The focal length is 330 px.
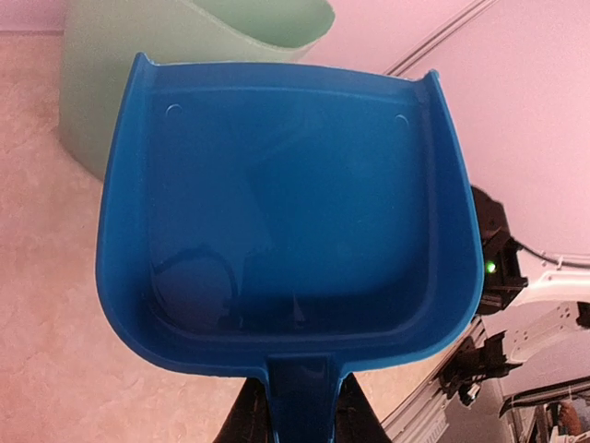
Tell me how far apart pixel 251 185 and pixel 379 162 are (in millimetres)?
47

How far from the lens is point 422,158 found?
11.8 centimetres

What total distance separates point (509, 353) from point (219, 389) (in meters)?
0.527

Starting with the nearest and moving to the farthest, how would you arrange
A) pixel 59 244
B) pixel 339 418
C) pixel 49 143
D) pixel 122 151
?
pixel 339 418, pixel 122 151, pixel 59 244, pixel 49 143

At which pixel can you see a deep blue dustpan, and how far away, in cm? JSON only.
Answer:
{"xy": [286, 213], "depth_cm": 11.1}

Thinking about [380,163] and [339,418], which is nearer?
[339,418]

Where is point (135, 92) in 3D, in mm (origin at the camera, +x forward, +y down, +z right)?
(103, -47, -59)

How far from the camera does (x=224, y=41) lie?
0.538 ft

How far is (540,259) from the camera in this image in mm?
311

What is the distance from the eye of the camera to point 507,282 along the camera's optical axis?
0.301 m

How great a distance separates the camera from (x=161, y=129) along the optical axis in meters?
0.112

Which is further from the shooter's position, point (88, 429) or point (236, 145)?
point (88, 429)

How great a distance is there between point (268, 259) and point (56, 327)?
0.277 metres

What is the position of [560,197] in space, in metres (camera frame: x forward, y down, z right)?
(0.589, -0.057, 0.620)

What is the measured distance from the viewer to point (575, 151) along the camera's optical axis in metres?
0.545

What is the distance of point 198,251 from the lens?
0.107 meters

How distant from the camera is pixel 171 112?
11.3 centimetres

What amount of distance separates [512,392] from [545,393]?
10.8cm
